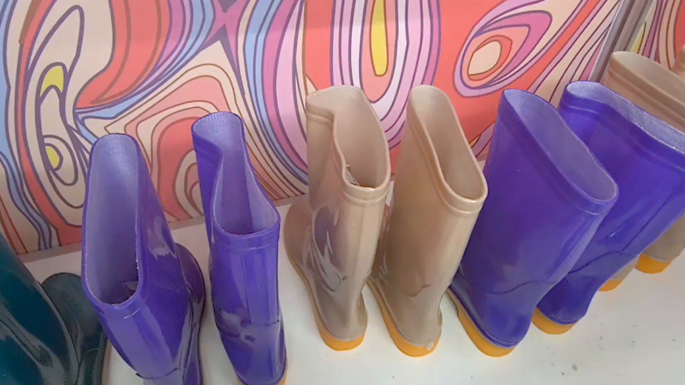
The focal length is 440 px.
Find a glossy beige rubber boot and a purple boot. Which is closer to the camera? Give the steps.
Glossy beige rubber boot: pixel (331, 228), depth ≈ 41.7 cm
Purple boot: pixel (143, 277), depth ≈ 28.6 cm
Depths: 28.6 < 41.7
Closer: purple boot
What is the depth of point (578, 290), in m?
0.526
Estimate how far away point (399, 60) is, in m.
0.696
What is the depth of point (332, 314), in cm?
51.1
